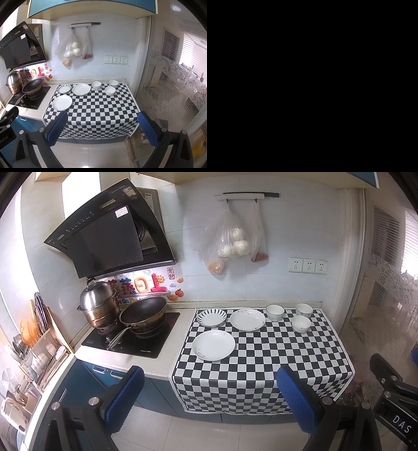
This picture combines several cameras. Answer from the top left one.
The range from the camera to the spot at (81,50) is 29.6 in.
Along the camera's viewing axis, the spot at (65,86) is 38.2 in out.
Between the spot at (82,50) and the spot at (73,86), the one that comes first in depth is the spot at (82,50).
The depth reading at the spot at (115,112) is 26.6 in.
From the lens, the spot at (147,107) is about 28.7 in away.
